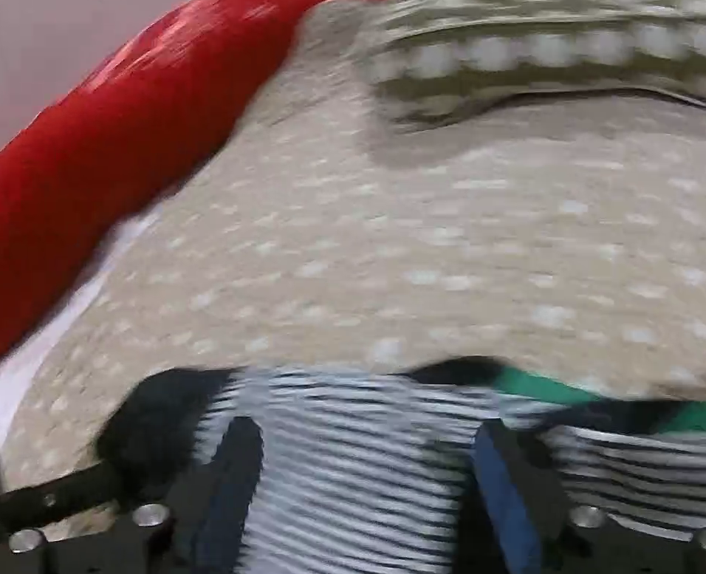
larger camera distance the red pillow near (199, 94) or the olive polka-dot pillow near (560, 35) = The red pillow
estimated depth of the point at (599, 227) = 26.3 centimetres
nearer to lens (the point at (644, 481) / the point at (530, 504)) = The point at (530, 504)
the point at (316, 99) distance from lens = 55.8 centimetres
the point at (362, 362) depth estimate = 25.9 centimetres
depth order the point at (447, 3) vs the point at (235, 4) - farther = The point at (235, 4)
